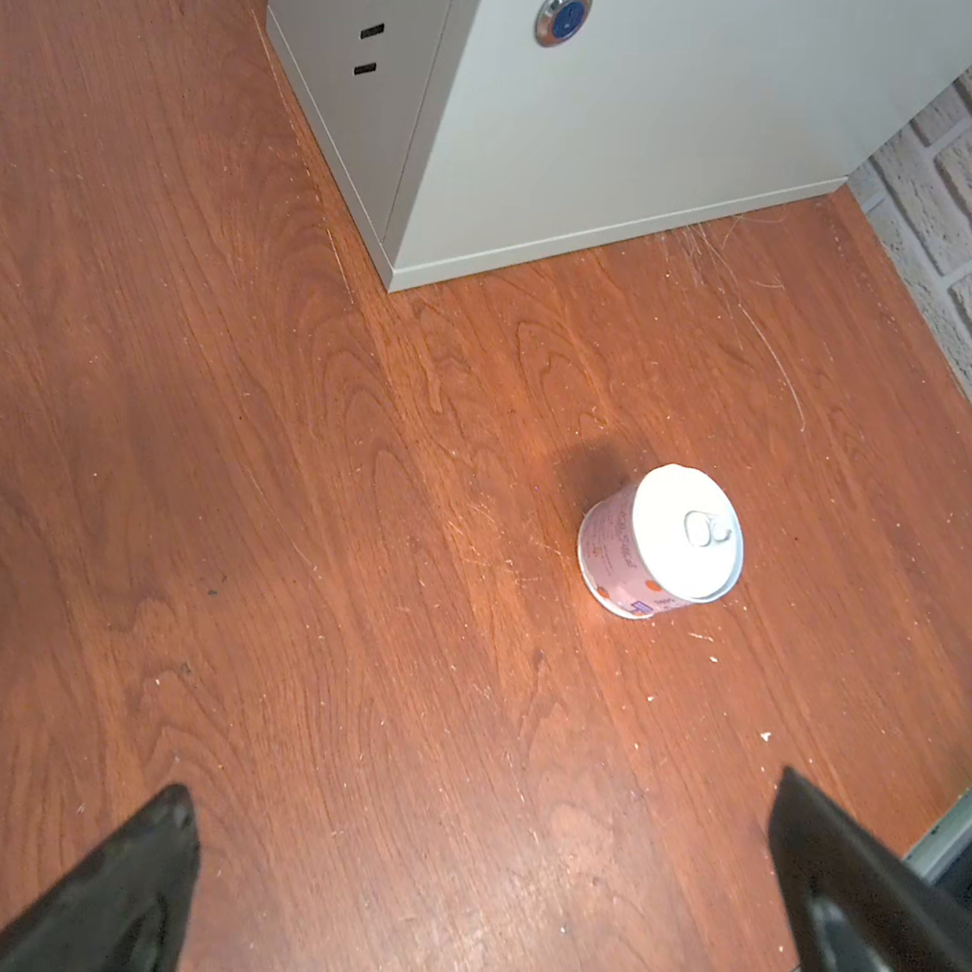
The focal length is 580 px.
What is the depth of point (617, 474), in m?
0.402
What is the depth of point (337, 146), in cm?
37.5
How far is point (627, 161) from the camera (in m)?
0.380
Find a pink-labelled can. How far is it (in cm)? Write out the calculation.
Position in the image: (659, 538)
Edges: (579, 561), (738, 520)
Size in pixels = √((738 - 579)² + (561 - 520)²) = 164 px
Real size ≈ 9.6 cm
Depth = focal length × real size / size in pixels = 580 × 9.6 / 164 = 34.0 cm
